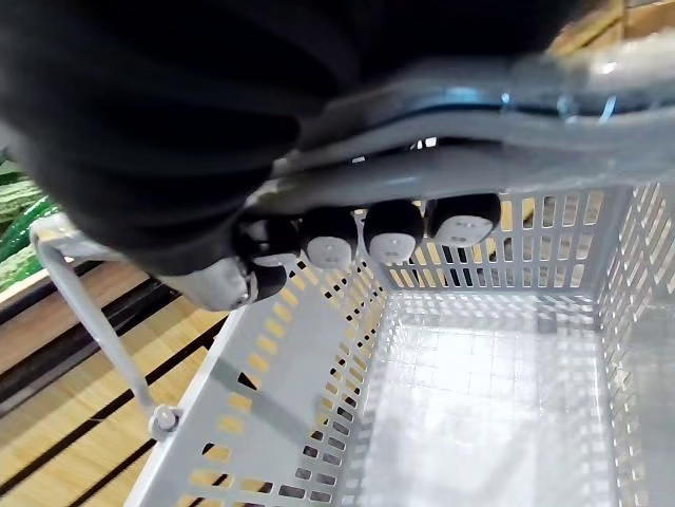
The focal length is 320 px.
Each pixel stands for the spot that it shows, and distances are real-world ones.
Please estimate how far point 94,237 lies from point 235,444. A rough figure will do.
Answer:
Somewhere around 0.17 m.
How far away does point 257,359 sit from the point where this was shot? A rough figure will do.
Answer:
Roughly 0.22 m from the viewpoint.
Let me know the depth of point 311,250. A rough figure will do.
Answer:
That's 0.09 m.
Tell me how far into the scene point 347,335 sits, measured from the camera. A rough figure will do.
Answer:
About 0.33 m.
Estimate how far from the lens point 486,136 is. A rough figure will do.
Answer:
Depth: 0.07 m.
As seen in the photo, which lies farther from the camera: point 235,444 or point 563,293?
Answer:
The more distant is point 563,293.
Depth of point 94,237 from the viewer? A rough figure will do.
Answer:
I'd estimate 0.07 m.
